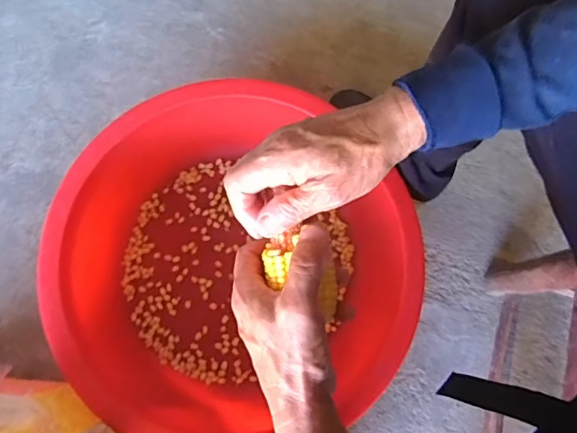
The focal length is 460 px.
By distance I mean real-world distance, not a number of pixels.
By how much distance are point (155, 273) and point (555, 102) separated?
622 millimetres

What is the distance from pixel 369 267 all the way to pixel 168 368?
351 mm

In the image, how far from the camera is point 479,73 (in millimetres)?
289

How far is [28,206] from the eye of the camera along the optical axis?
0.783 m

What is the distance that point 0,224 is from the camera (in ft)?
2.546

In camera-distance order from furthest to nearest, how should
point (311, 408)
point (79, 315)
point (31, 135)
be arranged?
1. point (31, 135)
2. point (79, 315)
3. point (311, 408)

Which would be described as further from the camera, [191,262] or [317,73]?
[317,73]

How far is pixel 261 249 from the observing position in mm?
363

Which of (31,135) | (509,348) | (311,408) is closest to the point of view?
(311,408)

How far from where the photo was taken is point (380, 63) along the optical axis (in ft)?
2.889

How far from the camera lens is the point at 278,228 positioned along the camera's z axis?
0.326 m

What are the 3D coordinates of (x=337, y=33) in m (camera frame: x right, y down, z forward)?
(0.094, -0.358, 0.883)

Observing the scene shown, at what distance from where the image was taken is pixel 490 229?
83.0cm

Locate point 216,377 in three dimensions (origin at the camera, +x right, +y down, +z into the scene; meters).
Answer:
(-0.114, 0.251, 0.731)

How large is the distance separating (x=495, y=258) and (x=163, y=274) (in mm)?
568

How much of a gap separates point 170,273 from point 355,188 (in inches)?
20.99

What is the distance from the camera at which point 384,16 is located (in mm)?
908

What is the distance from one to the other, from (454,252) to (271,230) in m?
0.571

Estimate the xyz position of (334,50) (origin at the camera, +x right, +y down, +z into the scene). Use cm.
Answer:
(8.8, -32.3, 87.9)

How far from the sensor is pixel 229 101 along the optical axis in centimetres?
69.3

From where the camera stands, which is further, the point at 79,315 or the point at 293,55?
the point at 293,55

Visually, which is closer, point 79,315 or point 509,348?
point 79,315

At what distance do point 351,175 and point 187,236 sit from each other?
0.515 metres
